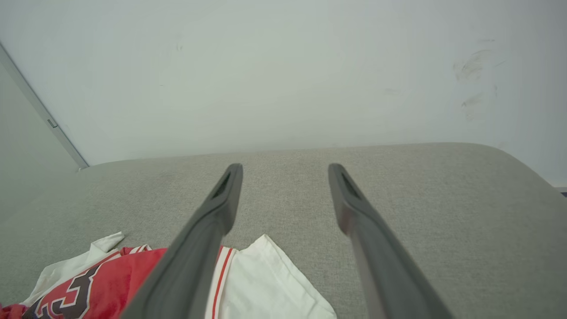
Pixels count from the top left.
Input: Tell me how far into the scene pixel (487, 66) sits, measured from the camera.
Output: 19 in
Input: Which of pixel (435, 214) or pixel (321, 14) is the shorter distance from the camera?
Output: pixel (435, 214)
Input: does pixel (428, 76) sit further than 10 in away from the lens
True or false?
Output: true
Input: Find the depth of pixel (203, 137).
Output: 29 in
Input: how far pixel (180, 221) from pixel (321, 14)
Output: 21 in
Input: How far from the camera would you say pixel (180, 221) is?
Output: 14 in
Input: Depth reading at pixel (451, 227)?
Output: 11 in
